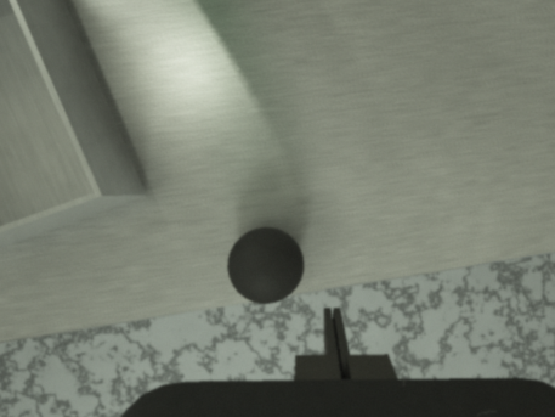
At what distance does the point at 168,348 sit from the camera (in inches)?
47.03

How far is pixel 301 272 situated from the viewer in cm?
25.9

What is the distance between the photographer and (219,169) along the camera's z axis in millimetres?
296

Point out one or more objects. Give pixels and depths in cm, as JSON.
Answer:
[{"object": "ball", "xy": [265, 265], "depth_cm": 24.2}]

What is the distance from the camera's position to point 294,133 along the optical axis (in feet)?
0.962

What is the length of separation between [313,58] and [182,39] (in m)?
0.102

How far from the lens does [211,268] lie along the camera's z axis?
0.984ft

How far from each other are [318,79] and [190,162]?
0.122m

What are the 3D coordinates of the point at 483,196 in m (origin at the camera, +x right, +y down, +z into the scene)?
(0.176, -0.010, 0.292)

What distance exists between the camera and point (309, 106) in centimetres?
29.2

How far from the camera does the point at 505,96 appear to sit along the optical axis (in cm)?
28.8

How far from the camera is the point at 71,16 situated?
0.293 metres

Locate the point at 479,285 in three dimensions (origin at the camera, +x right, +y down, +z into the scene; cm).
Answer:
(69.2, 26.3, 116.2)

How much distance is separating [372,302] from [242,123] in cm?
101.9

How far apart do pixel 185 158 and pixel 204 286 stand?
0.104 metres
